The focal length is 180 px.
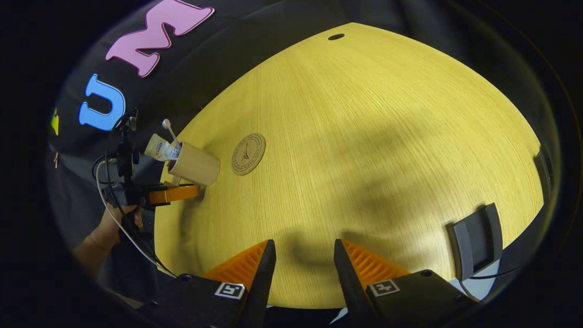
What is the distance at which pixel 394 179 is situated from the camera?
163 mm

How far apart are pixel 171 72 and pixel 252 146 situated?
0.51m

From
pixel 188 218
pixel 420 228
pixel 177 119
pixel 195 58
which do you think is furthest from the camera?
pixel 177 119

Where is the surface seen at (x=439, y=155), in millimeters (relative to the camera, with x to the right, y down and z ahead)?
(162, -13, 139)

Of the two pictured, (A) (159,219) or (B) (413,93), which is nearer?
(B) (413,93)

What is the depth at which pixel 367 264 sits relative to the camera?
90mm

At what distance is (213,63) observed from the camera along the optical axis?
1.572ft

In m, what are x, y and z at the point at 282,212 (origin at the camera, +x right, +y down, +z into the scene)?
(-0.012, 0.074, 0.228)

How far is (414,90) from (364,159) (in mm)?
149

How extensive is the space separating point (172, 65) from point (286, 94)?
46.9 centimetres

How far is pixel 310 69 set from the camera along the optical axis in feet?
1.14

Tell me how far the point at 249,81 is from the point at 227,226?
1.644 feet

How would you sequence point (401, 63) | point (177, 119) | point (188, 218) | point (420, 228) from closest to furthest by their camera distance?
point (420, 228)
point (401, 63)
point (188, 218)
point (177, 119)

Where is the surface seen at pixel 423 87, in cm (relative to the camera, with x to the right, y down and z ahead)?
(19.2, -12.9, 17.6)

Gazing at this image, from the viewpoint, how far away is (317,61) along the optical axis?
350 millimetres

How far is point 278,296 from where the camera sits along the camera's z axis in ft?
0.56

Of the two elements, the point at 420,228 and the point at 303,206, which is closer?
the point at 420,228

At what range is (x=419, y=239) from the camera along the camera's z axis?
0.12 meters

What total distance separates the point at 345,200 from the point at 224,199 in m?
0.23

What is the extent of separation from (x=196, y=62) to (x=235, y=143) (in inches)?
16.58

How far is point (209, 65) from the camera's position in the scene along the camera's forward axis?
48.0 centimetres

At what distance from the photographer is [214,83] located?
575 millimetres

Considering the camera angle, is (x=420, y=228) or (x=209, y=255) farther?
(x=209, y=255)
